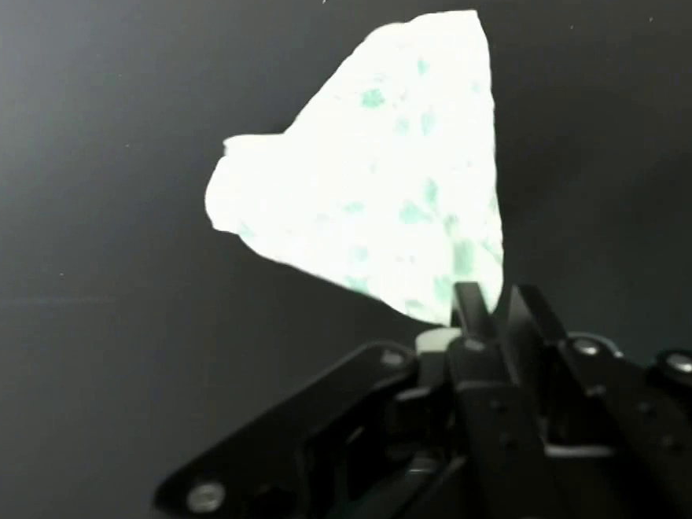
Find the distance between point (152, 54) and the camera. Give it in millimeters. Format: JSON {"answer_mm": 341}
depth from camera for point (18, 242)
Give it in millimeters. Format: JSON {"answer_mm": 377}
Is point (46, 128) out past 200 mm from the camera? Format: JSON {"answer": true}
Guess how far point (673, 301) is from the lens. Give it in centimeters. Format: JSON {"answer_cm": 47.1}
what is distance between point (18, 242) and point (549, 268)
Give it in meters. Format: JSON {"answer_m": 0.366}
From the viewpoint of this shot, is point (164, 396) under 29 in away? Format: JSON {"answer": true}
